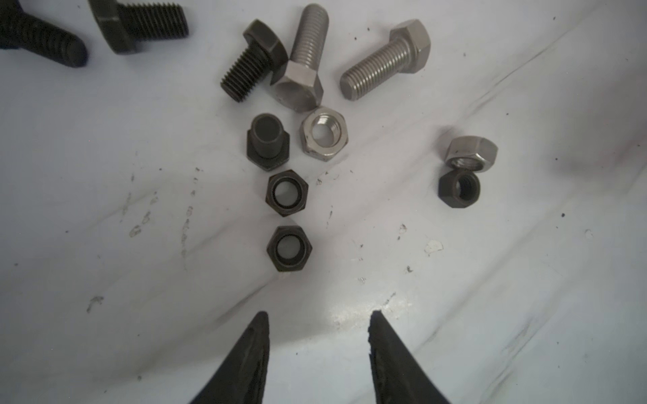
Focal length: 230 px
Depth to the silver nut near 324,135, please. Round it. Roughly 13 cm.
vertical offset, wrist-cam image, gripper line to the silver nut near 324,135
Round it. 6 cm up.
